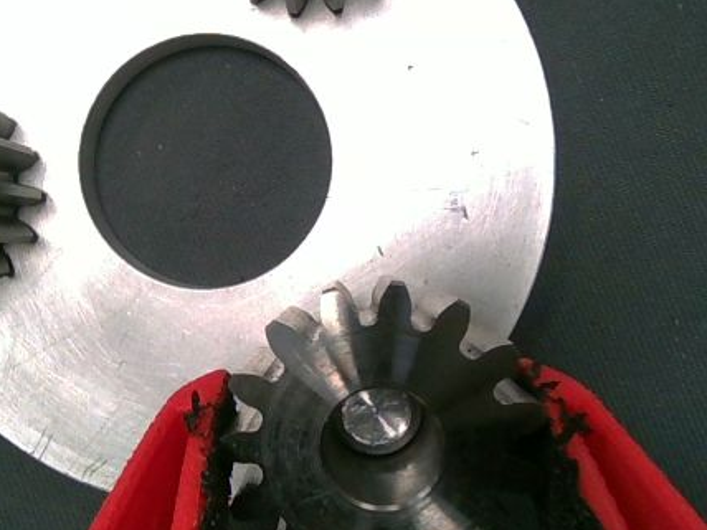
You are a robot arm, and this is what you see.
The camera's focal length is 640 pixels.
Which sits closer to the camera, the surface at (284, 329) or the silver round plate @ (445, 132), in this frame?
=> the surface at (284, 329)
